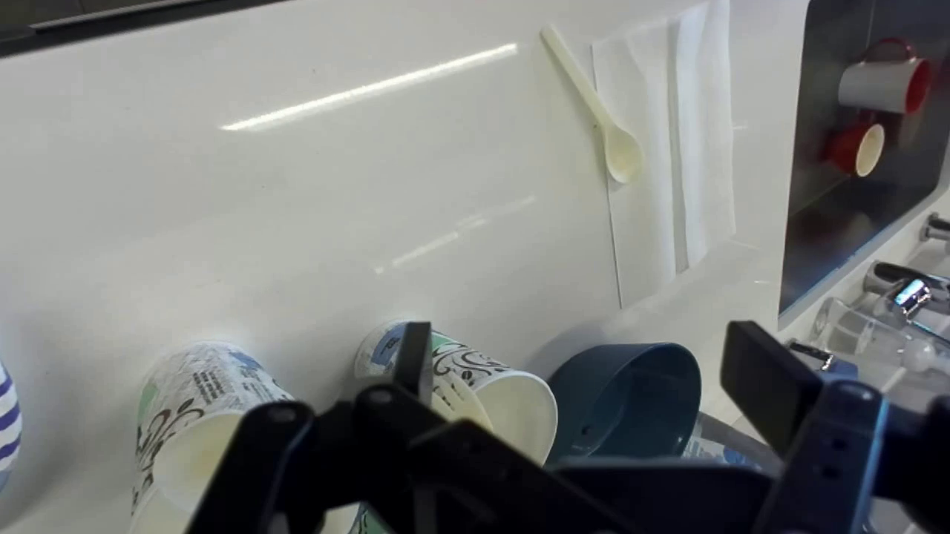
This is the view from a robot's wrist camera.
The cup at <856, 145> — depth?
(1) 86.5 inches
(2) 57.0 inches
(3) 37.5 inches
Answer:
3
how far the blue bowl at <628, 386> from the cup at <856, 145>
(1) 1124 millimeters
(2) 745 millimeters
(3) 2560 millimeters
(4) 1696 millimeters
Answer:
2
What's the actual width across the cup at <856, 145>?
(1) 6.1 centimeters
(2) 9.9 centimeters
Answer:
2
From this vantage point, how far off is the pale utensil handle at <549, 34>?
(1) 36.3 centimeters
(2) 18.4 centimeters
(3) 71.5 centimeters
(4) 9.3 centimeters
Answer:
1
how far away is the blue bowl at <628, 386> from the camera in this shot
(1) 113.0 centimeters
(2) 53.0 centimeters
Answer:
2
